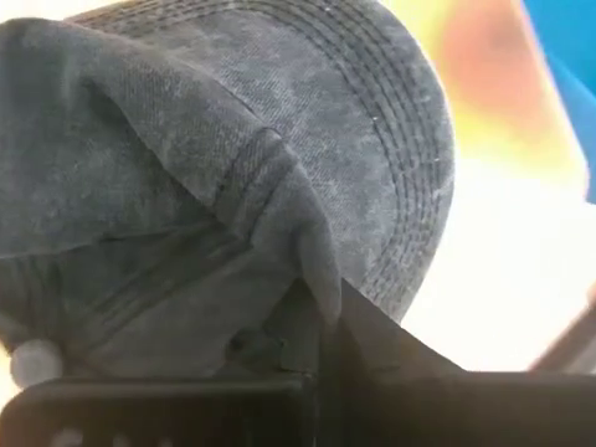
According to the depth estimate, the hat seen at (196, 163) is 94mm from the camera.
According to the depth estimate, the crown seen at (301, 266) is 94mm from the camera.
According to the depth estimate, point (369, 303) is 89mm from the camera.
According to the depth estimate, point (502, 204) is 248mm from the camera.
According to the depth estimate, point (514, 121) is 183mm from the camera.
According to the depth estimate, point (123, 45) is 93mm from the camera.
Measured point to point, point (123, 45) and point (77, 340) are 83mm apart.
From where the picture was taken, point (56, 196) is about 97mm away.
